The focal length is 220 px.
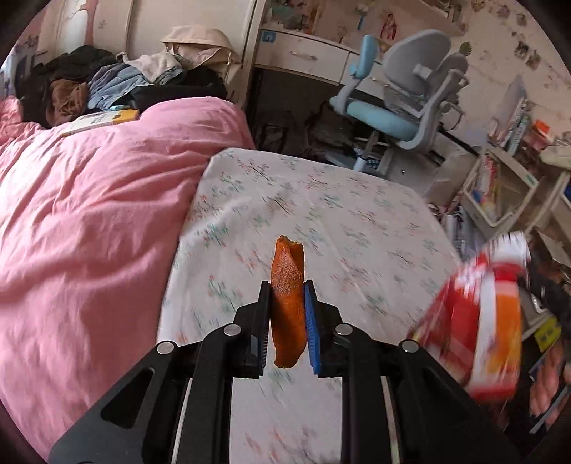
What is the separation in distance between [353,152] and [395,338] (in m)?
1.385

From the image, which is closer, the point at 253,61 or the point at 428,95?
the point at 428,95

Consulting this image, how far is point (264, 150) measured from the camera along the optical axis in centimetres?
127.2

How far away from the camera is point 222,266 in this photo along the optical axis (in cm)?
22.9

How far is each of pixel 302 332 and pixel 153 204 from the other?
22.7cm

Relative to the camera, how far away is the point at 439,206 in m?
0.862

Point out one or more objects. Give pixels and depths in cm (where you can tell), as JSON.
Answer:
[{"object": "book", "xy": [104, 120]}, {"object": "pink duvet", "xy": [89, 214]}, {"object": "floral sheet", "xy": [321, 221], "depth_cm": 32.5}, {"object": "white desk", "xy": [307, 57], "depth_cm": 75.4}]

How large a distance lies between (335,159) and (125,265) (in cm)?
110.4

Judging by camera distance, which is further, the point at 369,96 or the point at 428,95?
the point at 369,96

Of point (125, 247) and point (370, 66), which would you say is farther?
point (370, 66)

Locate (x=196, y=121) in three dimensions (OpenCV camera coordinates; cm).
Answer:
(-18.7, -23.8, 40.3)

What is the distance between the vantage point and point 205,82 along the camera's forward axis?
628 millimetres

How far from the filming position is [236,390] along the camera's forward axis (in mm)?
143

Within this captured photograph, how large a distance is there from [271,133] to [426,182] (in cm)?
89.0

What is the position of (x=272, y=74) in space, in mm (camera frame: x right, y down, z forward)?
(-77, -1050, 1189)

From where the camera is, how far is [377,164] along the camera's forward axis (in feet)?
4.186

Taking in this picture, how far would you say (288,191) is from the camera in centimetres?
35.9

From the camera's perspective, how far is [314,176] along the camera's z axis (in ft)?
1.344
